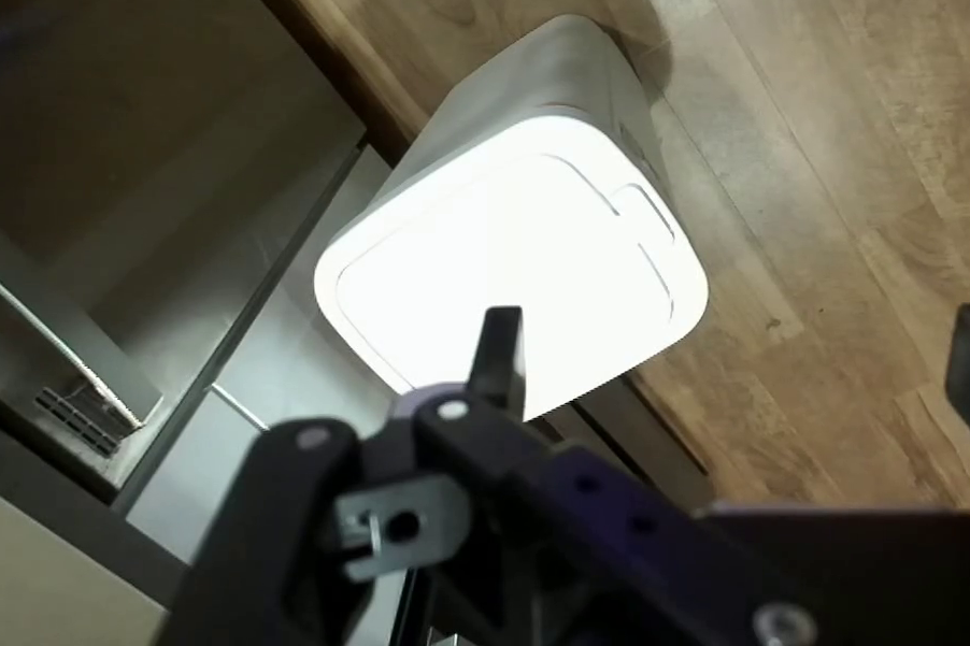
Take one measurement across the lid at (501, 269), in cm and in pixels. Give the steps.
Actual size ≈ 30.6 cm
Edge pixels: (437, 166), (580, 395)
Size in the image = √((580 − 437)² + (395 − 166)²) = 270 px
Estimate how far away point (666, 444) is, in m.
1.712
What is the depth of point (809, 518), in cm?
9.6
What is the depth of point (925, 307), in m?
1.542
